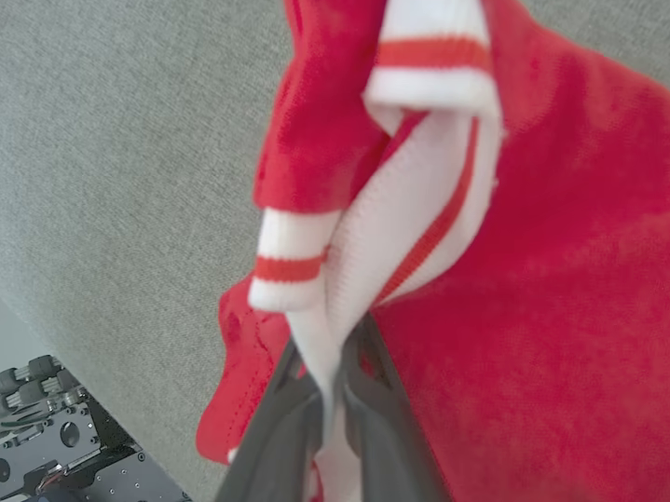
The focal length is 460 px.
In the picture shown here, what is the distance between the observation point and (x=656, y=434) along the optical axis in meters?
0.103

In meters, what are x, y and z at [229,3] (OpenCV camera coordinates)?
(-0.036, -0.084, 0.160)

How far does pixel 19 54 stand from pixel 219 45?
10.6cm

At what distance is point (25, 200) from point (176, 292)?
0.088 meters

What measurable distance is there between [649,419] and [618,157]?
2.48 inches

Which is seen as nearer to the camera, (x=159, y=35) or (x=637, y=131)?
(x=637, y=131)

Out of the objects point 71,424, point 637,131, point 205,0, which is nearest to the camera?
point 637,131

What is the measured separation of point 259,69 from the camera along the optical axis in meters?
0.155

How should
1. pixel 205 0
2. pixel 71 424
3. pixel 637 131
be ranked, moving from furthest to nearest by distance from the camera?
pixel 71 424 > pixel 205 0 > pixel 637 131

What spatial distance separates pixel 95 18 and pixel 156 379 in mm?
144

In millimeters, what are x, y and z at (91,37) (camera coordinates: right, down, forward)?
(-96, -84, 184)

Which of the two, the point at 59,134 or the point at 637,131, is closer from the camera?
the point at 637,131

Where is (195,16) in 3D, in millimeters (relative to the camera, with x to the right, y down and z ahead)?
(-49, -82, 165)

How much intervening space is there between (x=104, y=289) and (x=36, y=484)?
1.324 feet

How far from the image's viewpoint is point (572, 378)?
0.111 metres

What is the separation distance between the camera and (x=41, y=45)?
0.196 m

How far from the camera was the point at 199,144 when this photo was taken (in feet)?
0.536

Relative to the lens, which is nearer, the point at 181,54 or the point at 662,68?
the point at 662,68

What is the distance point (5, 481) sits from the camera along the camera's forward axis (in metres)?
0.445

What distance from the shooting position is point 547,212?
0.378 feet

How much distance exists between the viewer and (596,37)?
0.393 feet

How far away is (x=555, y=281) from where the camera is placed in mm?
115
